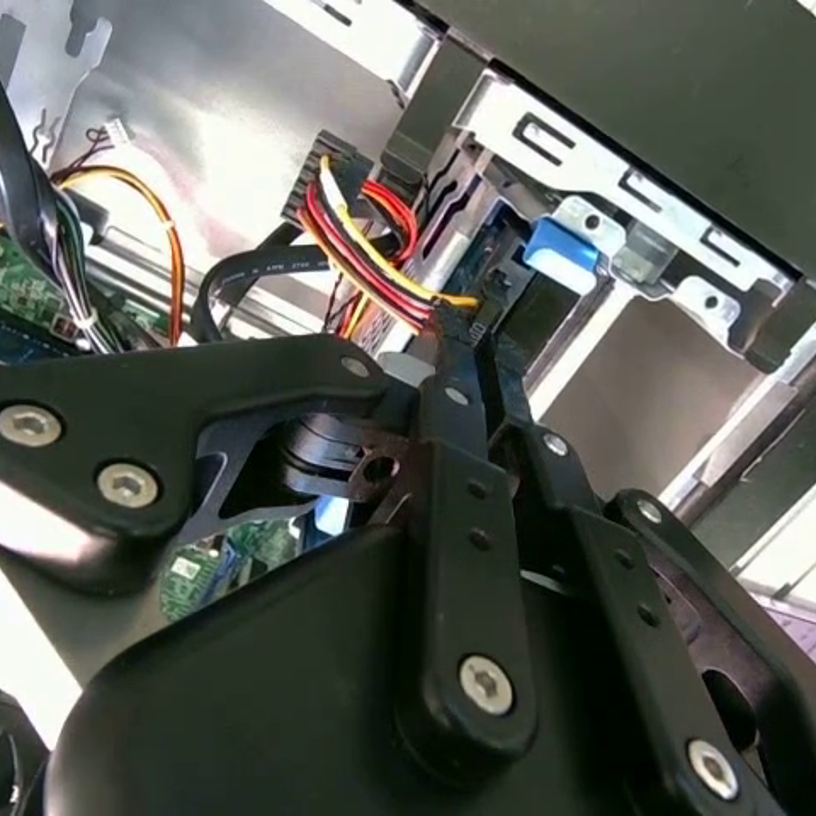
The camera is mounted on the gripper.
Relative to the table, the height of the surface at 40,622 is 25.7 cm.
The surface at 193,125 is 0.0 cm above the table.
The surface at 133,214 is 0.0 cm above the table.
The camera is 30.8 cm above the table.
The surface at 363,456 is 21.0 cm above the table.
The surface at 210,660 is 26.1 cm above the table.
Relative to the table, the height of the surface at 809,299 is 17.2 cm.
